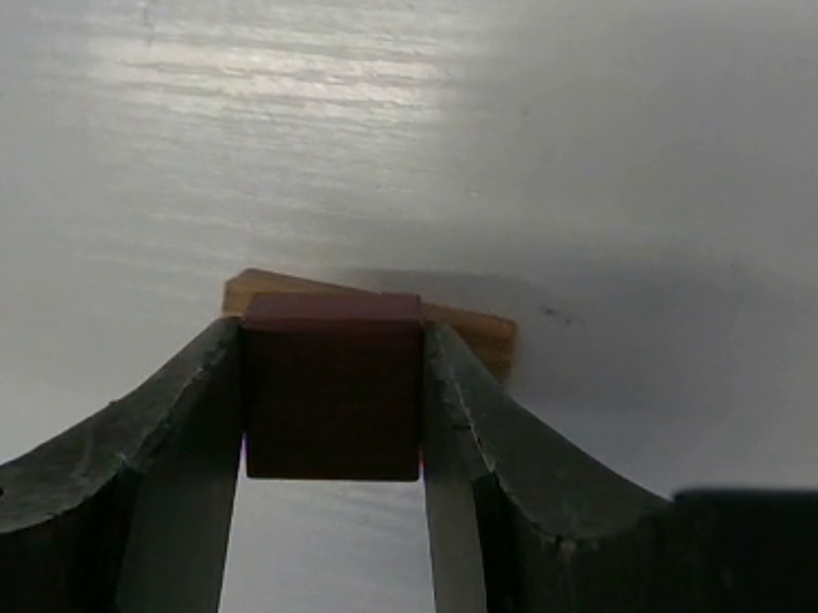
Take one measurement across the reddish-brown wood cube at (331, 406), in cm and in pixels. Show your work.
Actual span ~ 3.3 cm
Opposite edges: (331, 295), (331, 478)
Span in the image = 478 - 295 = 183 px
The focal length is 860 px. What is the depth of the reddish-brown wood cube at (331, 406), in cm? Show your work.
Distance = focal length * actual span / span in the image = 860 * 3.3 / 183 = 15.5 cm
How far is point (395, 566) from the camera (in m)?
0.19
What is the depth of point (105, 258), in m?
0.19
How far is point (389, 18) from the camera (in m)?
0.18
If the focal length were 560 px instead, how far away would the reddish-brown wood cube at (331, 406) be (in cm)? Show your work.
Distance = focal length * actual span / span in the image = 560 * 3.3 / 183 = 10.1 cm
